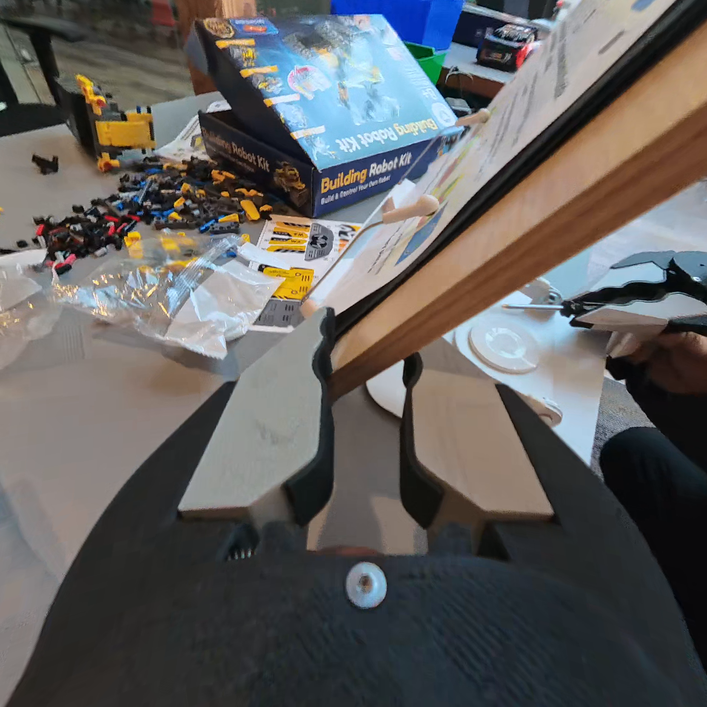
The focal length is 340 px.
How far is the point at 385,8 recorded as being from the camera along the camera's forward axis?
829mm

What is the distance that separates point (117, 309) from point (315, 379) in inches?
8.53

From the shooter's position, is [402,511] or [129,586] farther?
[402,511]

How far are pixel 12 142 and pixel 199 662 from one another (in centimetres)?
68.2

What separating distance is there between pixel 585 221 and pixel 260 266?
1.070 feet

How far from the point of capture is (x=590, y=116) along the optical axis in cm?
6.6

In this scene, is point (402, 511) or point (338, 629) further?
point (402, 511)

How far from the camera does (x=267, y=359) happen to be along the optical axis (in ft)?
0.34

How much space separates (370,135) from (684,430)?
1.585 feet

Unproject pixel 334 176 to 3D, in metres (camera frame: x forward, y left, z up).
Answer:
(0.392, 0.020, 0.206)

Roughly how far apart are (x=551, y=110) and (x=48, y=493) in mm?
284

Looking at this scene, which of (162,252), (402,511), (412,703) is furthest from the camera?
(162,252)

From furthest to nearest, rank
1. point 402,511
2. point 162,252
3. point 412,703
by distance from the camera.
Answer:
point 162,252 → point 402,511 → point 412,703

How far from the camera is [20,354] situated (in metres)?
0.26

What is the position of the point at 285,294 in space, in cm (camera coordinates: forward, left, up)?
(32.4, 6.3, 5.7)

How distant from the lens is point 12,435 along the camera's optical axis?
0.718ft

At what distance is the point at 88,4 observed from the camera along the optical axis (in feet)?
12.04

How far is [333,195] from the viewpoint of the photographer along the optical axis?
410mm

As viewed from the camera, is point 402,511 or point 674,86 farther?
point 402,511

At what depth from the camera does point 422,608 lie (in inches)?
1.89

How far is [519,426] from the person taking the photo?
8.0cm

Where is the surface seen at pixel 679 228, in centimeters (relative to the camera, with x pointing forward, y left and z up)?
(207.8, -209.2, 80.9)

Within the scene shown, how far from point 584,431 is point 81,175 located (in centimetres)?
60.3
